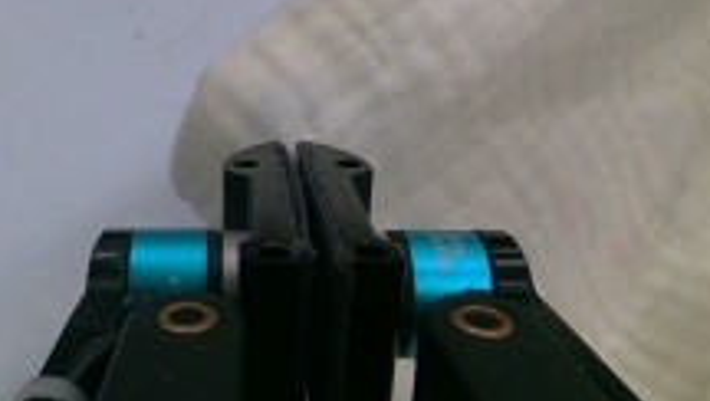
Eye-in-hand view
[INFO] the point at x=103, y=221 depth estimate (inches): 6.7
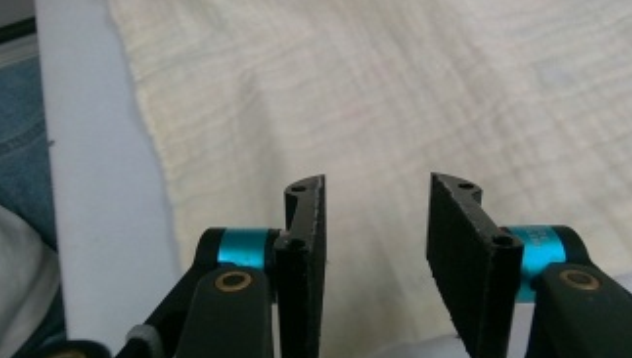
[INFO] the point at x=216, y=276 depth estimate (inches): 2.8
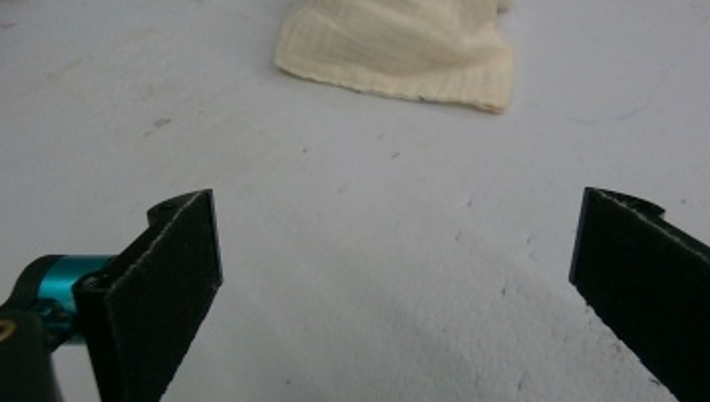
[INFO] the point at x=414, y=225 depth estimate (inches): 7.1
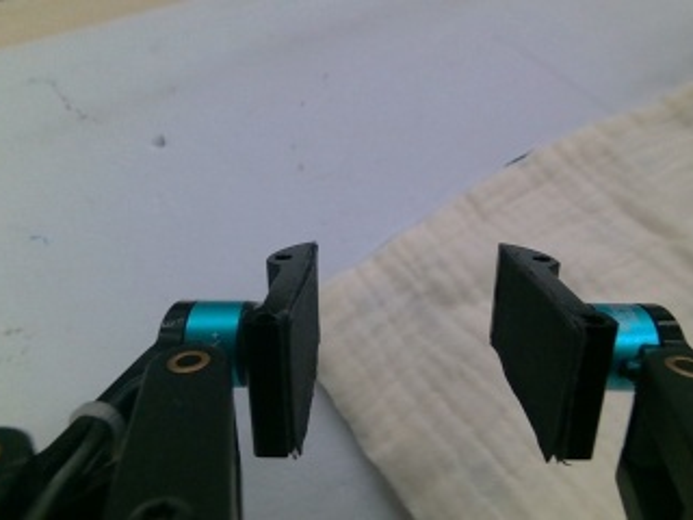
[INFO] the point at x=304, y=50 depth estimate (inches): 9.4
